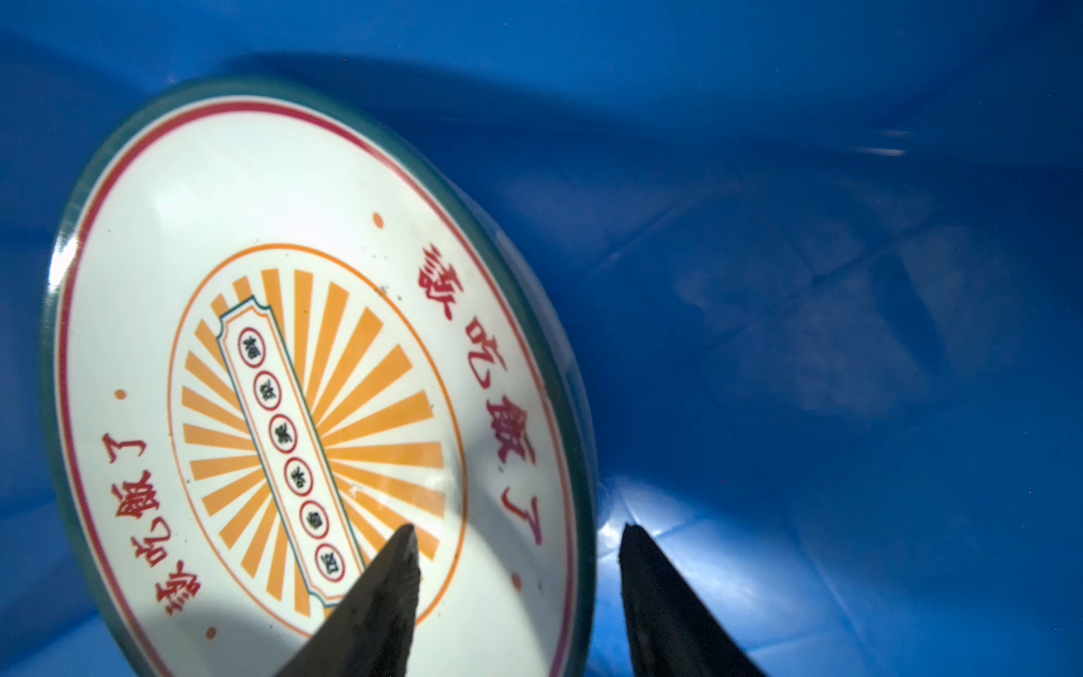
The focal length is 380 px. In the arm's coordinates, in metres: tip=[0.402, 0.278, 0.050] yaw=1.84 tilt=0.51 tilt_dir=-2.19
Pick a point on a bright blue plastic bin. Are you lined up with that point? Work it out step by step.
Bright blue plastic bin: at (780, 189)
Where the gripper would land: (518, 546)
Error right in the picture ≈ 0.058 m
Error up in the picture ≈ 0.083 m
Picture right, in the arm's axes = (cos(yaw), sin(yaw)) = (cos(1.84), sin(1.84)) = (-0.266, 0.964)
Picture up, in the arm's axes = (-sin(yaw), cos(yaw)) = (-0.964, -0.266)
Move = error right × picture right + error up × picture up = 0.058 × (-0.266, 0.964) + 0.083 × (-0.964, -0.266) = (-0.095, 0.034) m
Target = tip + move = (0.402, 0.278) + (-0.095, 0.034) = (0.307, 0.312) m
Length of the move = √((-0.095)² + 0.034²) = 0.101 m
Lined up (within 0.02 m)? 0.101 ≥ 0.02, so no
